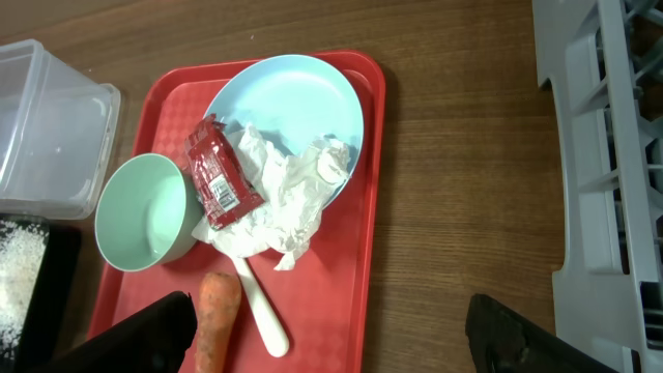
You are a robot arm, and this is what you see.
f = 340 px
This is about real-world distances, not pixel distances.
Prompt: How long would a straight line from the point at [401, 110] to the point at [425, 261] be?
Response: 142 mm.

Prompt: Depth to the point at [532, 190], please.
Response: 269 mm.

Prompt: please estimate depth for the point at [425, 261]
Response: 282 mm.

Prompt: Estimate how far from the lens the point at [398, 308] is.
Response: 280 mm.

